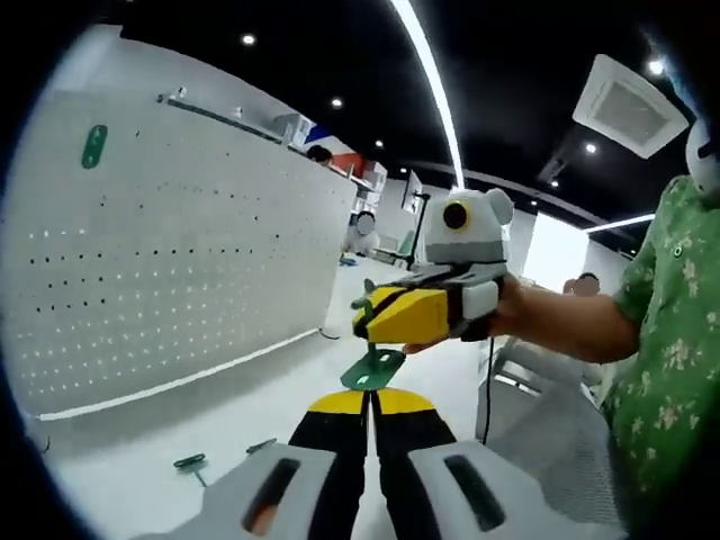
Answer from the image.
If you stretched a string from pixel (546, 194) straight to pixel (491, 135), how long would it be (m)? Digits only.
2.114

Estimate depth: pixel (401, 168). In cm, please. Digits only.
528.2

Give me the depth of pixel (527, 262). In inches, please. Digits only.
177.0

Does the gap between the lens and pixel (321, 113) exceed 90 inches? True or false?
true

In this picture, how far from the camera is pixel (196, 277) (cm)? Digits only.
25.7

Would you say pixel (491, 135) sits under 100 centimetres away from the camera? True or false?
false

